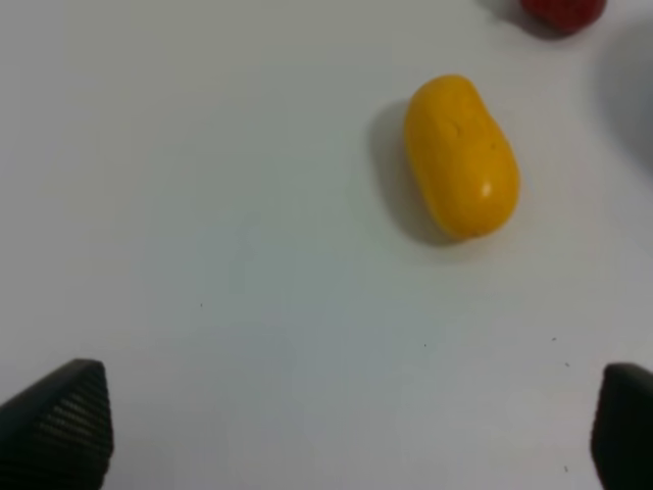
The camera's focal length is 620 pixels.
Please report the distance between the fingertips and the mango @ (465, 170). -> 25.6 cm
